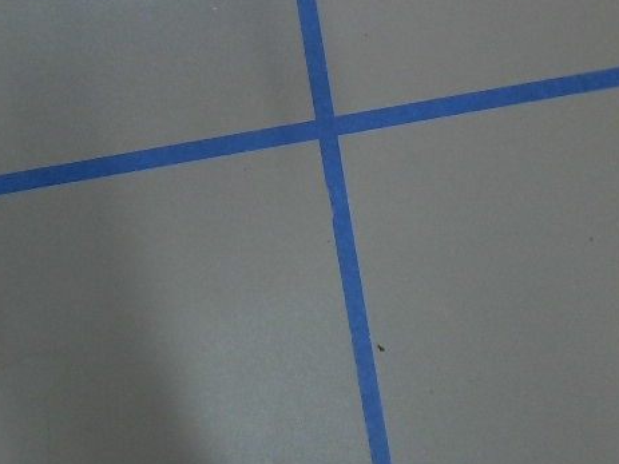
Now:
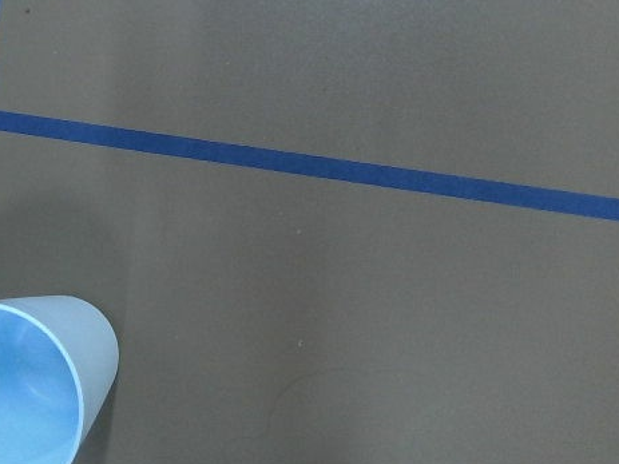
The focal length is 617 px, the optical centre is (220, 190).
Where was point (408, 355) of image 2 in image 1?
[30, 339]
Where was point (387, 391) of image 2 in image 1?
[24, 376]
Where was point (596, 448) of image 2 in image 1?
[210, 359]
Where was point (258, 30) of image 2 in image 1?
out of view
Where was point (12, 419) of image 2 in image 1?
out of view
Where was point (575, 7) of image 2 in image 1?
out of view
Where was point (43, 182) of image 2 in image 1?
out of view
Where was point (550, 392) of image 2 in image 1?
[156, 327]
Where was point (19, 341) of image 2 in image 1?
out of view
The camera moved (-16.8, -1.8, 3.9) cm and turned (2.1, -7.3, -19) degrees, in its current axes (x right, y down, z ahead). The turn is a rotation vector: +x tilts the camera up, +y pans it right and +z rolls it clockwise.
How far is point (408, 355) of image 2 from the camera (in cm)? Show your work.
Match in image 1: (30, 339)
Lens distortion: small
Corrected for the turn = (30, 339) rotated by (-2.1, 7.3, 19) degrees = (71, 301)
Disparity in x = 71 − 408 = -337 px
Pixels from centre = 71 − 220 = -149 px
Depth = (focal length × move right − pixels from centre × move ahead) / disparity = (617 × (-16.8) − (-149) × 3.9) / (-337) = (-10365.6 − (-581.1)) / (-337) = -9784.5 / (-337) = 29.0 cm
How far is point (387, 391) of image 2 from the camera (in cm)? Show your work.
Match in image 1: (24, 376)
Lens distortion: small
Corrected for the turn = (24, 376) rotated by (-2.1, 7.3, 19) degrees = (53, 334)
Disparity in x = 53 − 387 = -334 px
Pixels from centre = 53 − 220 = -167 px
Depth = (focal length × move right − pixels from centre × move ahead) / disparity = (617 × (-16.8) − (-167) × 3.9) / (-334) = (-10365.6 − (-651.3)) / (-334) = -9714.3 / (-334) = 29.1 cm
